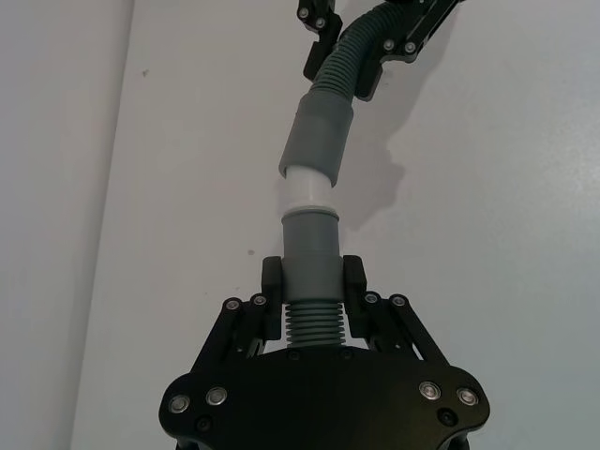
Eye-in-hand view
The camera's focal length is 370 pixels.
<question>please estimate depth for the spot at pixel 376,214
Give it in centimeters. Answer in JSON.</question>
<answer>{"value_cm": 26.2}</answer>
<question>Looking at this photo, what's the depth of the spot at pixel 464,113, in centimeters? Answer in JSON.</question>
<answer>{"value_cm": 25.3}</answer>
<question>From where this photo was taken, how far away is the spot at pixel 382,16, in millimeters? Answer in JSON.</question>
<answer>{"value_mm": 176}</answer>
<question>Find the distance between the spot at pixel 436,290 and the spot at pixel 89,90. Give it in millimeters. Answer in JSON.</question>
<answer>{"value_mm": 399}</answer>
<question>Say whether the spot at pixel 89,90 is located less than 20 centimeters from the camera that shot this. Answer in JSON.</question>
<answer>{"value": false}</answer>
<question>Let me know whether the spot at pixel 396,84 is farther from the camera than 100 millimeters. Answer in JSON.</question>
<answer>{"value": true}</answer>
